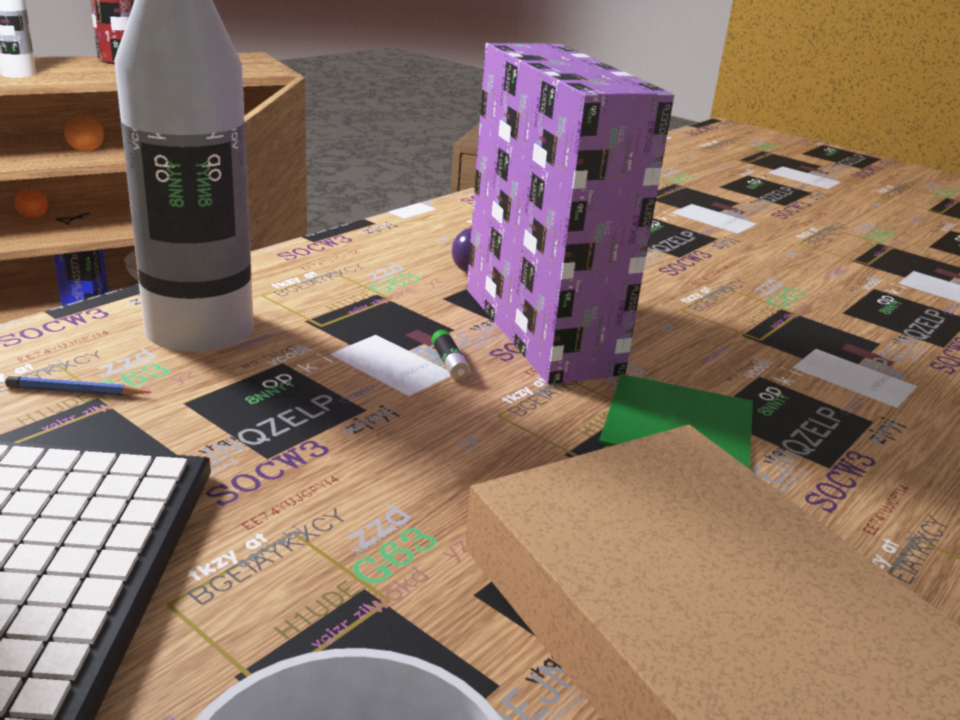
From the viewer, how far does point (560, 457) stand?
0.549 metres

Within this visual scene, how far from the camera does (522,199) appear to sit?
631 mm

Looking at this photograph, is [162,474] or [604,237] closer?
[162,474]

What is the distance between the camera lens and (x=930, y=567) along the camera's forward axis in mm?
485

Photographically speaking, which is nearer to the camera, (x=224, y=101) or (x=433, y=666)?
(x=433, y=666)

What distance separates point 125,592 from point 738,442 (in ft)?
1.199

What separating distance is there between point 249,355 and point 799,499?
14.49 inches

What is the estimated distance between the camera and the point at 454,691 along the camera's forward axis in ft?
0.829

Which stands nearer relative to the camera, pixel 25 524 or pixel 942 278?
pixel 25 524

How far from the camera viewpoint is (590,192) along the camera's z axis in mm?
565

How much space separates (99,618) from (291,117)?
1.540m

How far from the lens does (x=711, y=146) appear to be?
123.3 centimetres

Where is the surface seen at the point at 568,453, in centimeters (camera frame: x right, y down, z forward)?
(5.4, 5.7, 55.4)

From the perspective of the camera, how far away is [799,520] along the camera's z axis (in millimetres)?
445

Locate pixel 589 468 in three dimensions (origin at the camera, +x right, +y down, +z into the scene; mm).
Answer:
(56, 56, 470)

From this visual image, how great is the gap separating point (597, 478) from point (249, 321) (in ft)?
1.006

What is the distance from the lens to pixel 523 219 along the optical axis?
63.3 centimetres
